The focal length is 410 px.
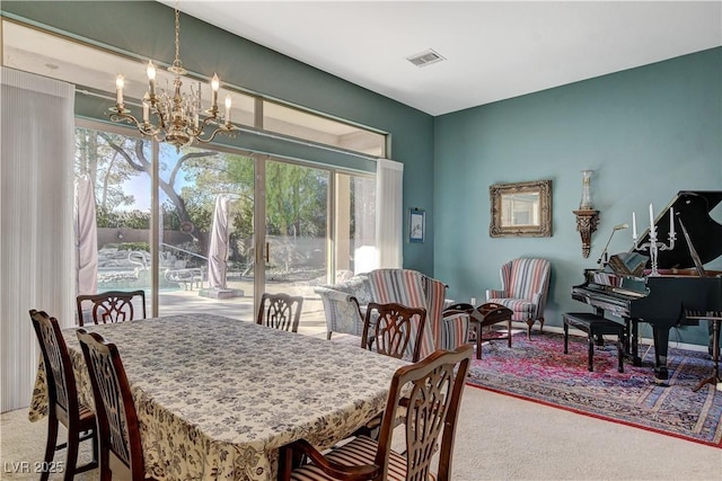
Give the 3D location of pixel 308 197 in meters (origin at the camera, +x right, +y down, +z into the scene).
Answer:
(-0.70, -0.57, 5.45)

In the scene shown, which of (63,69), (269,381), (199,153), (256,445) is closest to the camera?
(256,445)

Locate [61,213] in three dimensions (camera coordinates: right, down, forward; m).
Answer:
(-2.34, -0.21, 3.21)

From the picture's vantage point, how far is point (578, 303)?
18.7 feet

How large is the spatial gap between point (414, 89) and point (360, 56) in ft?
4.35

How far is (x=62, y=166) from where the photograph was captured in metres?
3.21

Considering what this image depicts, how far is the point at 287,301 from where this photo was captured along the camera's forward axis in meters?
2.75

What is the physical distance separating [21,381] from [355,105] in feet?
15.6

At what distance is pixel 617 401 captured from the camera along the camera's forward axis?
3191mm

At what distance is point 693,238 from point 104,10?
19.0ft

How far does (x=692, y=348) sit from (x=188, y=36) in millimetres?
6508

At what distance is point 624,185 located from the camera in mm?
5324

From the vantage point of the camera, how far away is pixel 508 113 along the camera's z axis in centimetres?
639

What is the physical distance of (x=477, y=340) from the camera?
4.27 metres

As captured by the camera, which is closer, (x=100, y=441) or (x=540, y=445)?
(x=100, y=441)

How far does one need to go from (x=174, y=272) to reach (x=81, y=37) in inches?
84.4

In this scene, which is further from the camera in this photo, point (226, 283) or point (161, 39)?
point (226, 283)

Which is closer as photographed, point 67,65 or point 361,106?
point 67,65

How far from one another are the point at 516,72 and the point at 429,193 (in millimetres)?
2441

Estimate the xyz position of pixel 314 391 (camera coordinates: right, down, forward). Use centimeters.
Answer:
(-16, 53, 144)

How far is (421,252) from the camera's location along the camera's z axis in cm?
703

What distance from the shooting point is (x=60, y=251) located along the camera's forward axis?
10.5ft

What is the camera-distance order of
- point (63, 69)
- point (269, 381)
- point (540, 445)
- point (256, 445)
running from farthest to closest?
1. point (63, 69)
2. point (540, 445)
3. point (269, 381)
4. point (256, 445)
